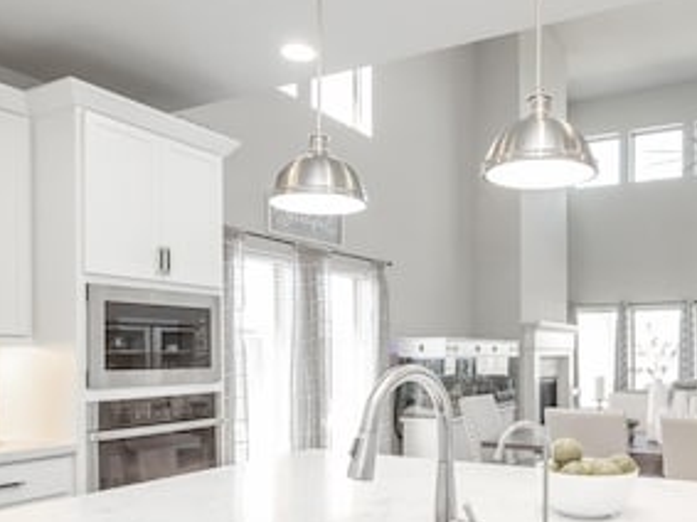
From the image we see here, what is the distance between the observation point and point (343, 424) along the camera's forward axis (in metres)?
5.62

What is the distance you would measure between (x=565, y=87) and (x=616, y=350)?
364 centimetres

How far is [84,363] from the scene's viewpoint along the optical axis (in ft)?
9.92

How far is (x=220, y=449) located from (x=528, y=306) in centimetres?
482

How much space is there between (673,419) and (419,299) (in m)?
3.55

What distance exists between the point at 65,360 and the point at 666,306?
8.13 meters

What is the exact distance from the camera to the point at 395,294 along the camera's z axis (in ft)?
21.1

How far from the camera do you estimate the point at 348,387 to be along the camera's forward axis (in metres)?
5.76

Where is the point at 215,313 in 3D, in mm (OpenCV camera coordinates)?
(-651, 297, 3693)

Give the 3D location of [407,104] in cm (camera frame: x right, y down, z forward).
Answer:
(65, -150, 699)

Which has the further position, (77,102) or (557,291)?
(557,291)

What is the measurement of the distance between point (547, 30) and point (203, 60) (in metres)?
5.45

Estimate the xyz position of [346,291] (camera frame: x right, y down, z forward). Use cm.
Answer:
(2, 29, 588)

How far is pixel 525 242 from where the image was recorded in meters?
7.65

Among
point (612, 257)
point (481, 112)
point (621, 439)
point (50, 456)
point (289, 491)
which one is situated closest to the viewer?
point (289, 491)

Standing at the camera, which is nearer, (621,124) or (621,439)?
(621,439)

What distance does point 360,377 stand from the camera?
5.87 metres

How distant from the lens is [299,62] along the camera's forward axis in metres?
3.56

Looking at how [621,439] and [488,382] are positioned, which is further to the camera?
[488,382]

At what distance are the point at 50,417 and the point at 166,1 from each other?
176 centimetres

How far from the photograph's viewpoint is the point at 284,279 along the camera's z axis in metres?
5.11

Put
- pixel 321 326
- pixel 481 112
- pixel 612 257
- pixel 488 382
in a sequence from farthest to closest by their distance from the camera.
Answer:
pixel 612 257 > pixel 481 112 > pixel 488 382 > pixel 321 326

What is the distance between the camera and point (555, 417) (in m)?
4.00
